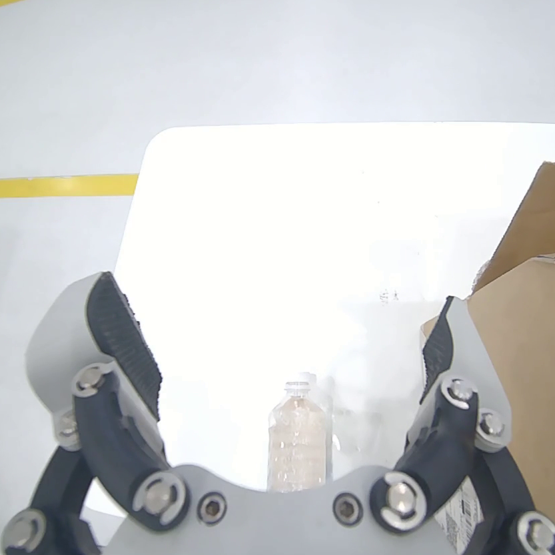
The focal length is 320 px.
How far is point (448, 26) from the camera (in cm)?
126.8
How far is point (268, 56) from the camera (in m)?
1.346
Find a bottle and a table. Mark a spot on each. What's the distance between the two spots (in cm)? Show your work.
Bottle: pixel (299, 437), depth ~ 36.0 cm
Table: pixel (268, 208), depth ~ 48.0 cm
Gap across the image ~ 29.1 cm
Depth gap = 48.0 - 36.0 = 12.0 cm
Total distance = sqrt(gap across the image**2 + depth gap**2) = sqrt(29.1**2 + 12.0**2) = 31.5 cm
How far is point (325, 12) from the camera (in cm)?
137.0
